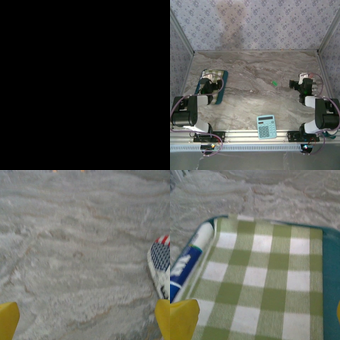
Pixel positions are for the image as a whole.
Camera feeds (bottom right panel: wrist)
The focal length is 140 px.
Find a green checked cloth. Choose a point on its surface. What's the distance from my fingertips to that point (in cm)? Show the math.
Where the fingertips would meet: pixel (267, 307), depth ≈ 9.3 cm
Green checked cloth: pixel (264, 272), depth ≈ 16.7 cm
Forward = object depth − fingertip depth = 16.7 − 9.3 = 7.4 cm
Right of the fingertips ≈ -0.3 cm
Down from the fingertips ≈ -1.4 cm
Total distance = √(forward² + right² + down²) = √(7.4² + (-0.3)² + (-1.4)²) = 7.5 cm
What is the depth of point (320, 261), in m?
0.169
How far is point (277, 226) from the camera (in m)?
0.197
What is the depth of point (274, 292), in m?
0.153
